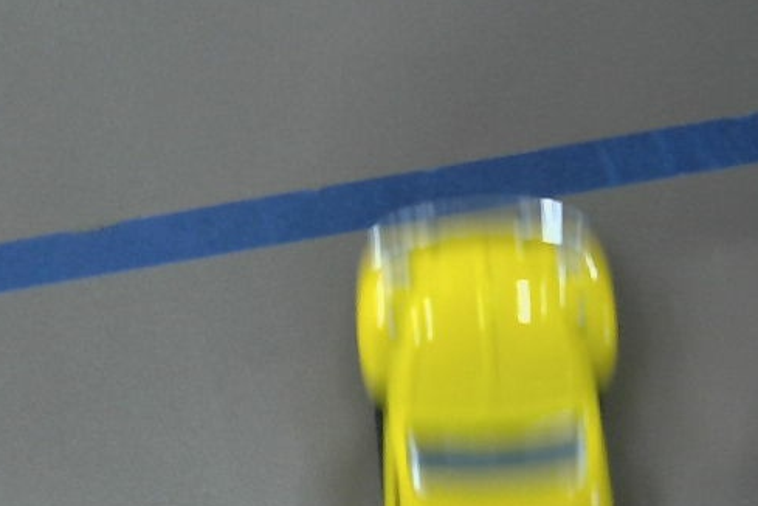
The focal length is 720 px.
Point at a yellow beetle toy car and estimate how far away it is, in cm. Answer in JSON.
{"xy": [487, 308], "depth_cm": 12.5}
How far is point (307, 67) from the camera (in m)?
0.146
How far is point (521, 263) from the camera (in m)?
0.128
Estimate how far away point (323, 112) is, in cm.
14.7
